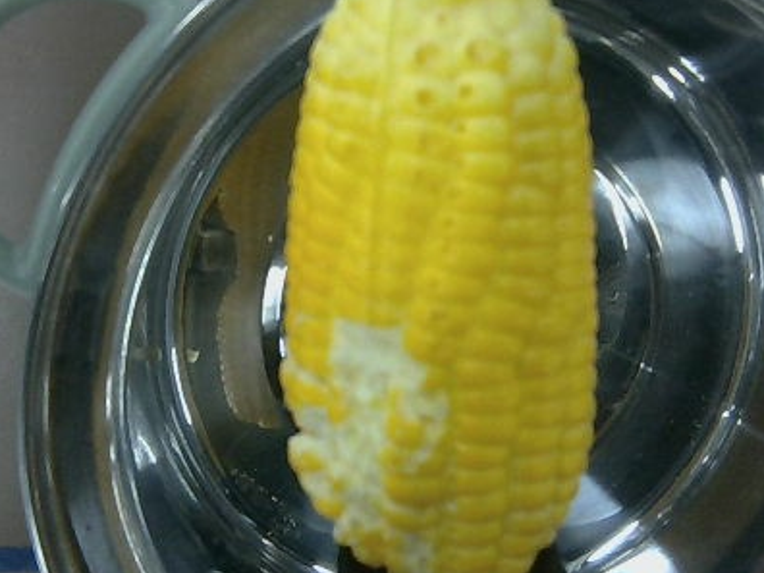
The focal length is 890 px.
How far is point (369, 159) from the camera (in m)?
0.117
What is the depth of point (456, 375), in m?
0.120
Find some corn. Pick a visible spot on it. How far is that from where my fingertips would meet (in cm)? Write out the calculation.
Where the fingertips would meet: pixel (439, 561), depth: about 16.0 cm
Corn: pixel (438, 367), depth: about 12.0 cm
Ahead = object depth - fingertip depth = 12.0 - 16.0 = -4.0 cm
Right of the fingertips: about -0.3 cm
Down from the fingertips: about -4.1 cm
Total distance = sqrt(ahead^2 + right^2 + down^2) = sqrt((-4.0)^2 + (-0.3)^2 + (-4.1)^2) = 5.7 cm
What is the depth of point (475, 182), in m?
0.114
